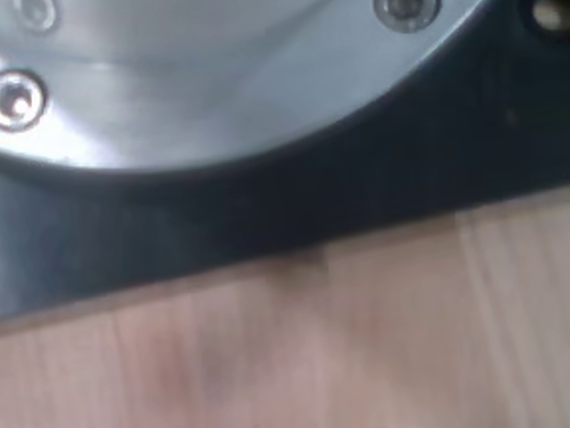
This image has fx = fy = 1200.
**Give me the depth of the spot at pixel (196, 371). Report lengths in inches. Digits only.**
6.6

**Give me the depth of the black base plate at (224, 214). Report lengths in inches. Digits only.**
6.6

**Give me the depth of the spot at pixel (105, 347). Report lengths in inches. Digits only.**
6.7

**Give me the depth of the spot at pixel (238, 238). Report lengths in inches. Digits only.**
6.6

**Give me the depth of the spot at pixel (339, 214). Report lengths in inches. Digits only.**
6.6

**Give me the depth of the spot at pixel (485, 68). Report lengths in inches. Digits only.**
6.6

